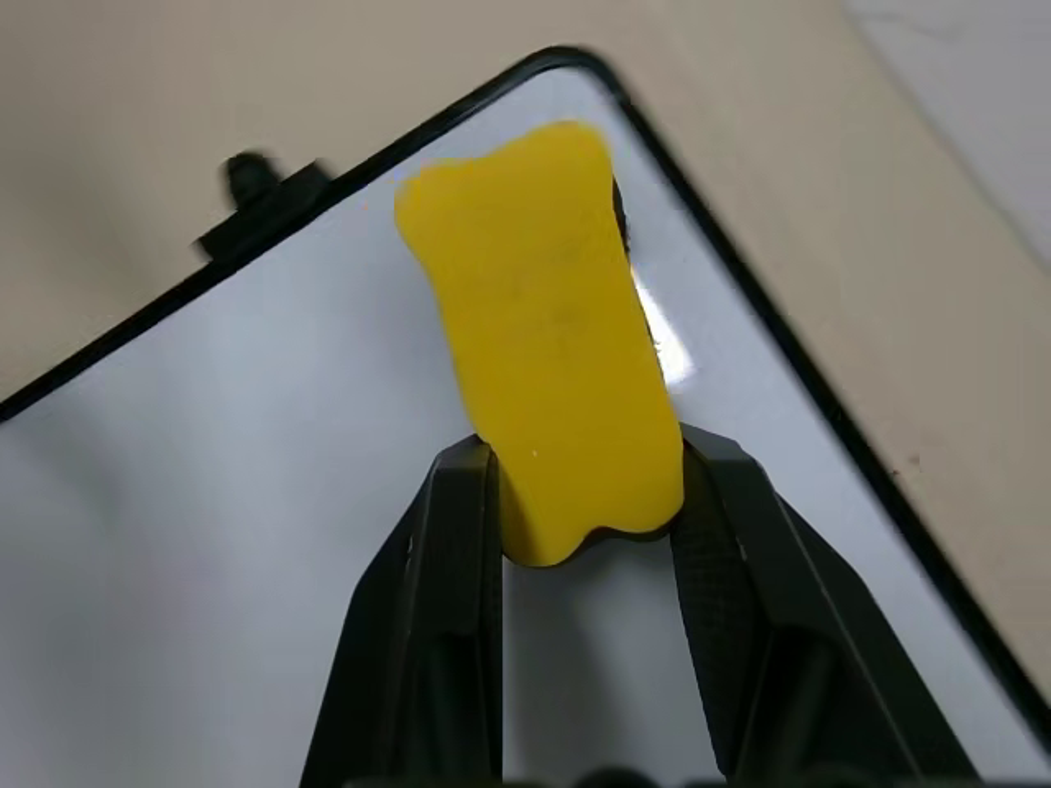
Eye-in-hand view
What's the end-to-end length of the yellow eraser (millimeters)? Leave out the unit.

57

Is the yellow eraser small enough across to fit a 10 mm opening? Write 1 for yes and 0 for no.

0

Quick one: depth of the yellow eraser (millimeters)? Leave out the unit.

94

